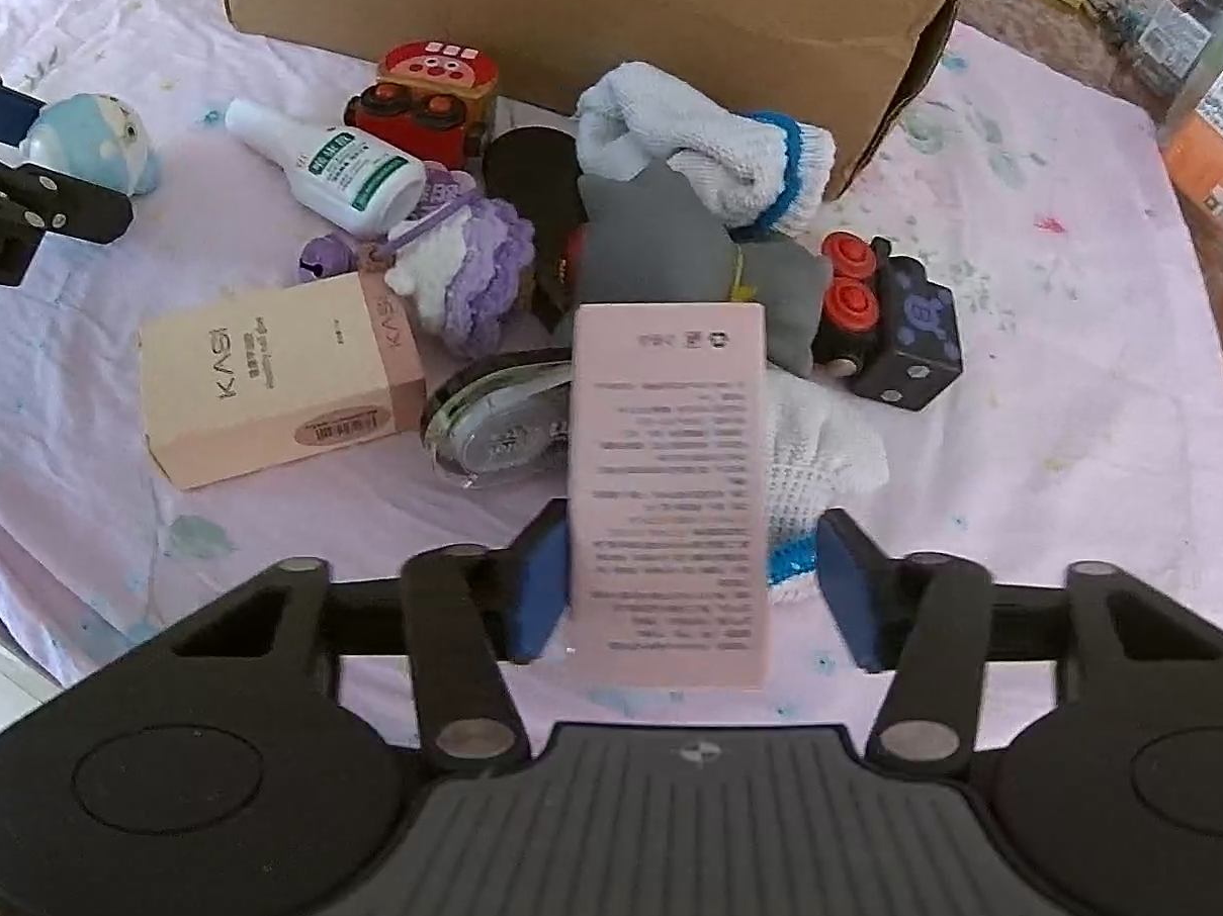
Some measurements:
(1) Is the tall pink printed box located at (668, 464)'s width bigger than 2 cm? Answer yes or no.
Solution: yes
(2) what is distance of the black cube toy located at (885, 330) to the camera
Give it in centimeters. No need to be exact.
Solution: 23 cm
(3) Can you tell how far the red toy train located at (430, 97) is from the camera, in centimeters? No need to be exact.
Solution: 24 cm
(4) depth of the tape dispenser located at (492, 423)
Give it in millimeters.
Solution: 168 mm
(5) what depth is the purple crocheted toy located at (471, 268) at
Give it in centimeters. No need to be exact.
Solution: 19 cm
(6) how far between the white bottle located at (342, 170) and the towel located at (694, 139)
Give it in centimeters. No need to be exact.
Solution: 11 cm
